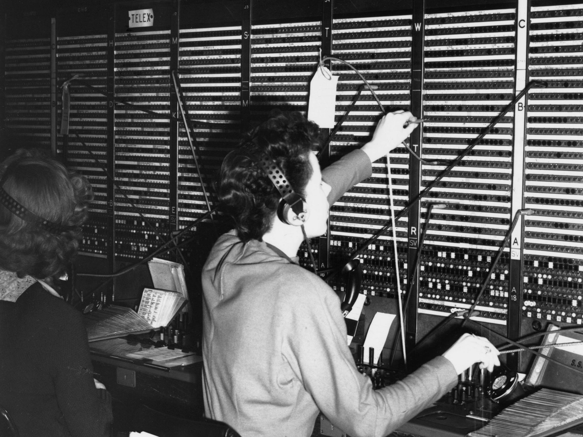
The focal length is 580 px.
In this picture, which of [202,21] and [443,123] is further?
[202,21]

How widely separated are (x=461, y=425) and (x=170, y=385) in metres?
1.14

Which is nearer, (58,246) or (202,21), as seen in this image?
(58,246)

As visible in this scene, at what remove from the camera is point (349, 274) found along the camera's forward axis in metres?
2.22

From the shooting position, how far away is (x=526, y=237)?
83.0 inches

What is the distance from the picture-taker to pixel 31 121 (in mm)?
3305

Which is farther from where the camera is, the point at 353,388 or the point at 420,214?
the point at 420,214

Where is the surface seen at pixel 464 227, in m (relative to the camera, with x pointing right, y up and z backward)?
(0.66, -0.03, -2.21)

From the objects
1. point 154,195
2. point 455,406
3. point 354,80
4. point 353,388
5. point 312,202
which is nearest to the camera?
point 353,388

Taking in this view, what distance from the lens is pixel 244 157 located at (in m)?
1.57

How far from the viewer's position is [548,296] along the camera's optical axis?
81.3 inches

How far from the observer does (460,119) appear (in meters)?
2.20

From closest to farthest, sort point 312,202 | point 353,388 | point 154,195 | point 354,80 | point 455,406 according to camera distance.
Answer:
point 353,388, point 312,202, point 455,406, point 354,80, point 154,195

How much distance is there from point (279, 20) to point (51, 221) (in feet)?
4.35

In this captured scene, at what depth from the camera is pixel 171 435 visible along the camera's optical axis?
4.38 ft

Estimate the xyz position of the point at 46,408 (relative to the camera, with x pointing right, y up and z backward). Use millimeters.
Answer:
(-680, -529, -1627)

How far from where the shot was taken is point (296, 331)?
53.2 inches

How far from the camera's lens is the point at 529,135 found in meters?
2.09

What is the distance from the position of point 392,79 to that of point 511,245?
2.58 ft

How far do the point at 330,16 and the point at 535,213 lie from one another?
44.4 inches

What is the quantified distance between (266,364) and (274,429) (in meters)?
0.18

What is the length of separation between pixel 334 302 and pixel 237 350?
27cm

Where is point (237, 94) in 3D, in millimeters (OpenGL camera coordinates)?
(-246, 570, -2682)
